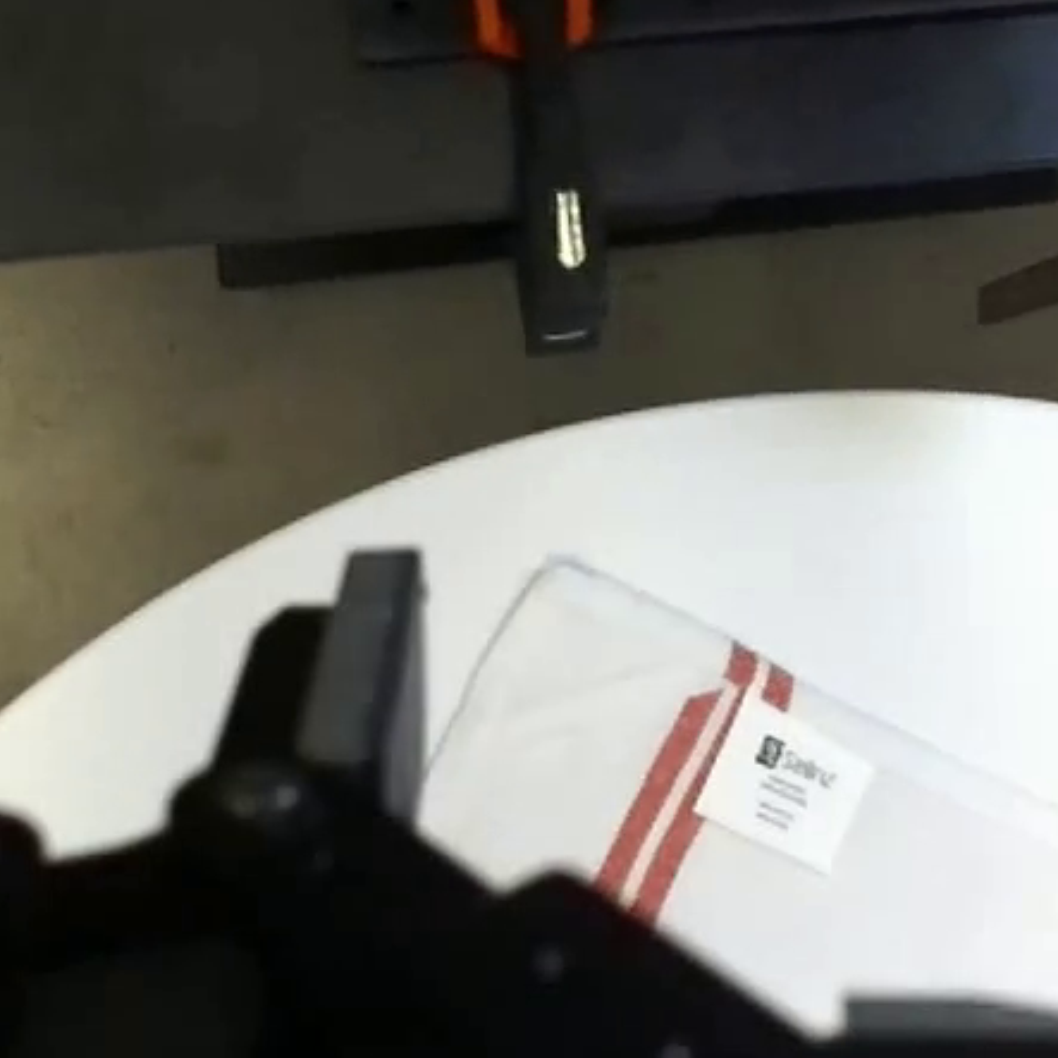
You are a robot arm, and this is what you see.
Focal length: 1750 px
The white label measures 0.052 metres across.
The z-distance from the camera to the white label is 0.604 metres.
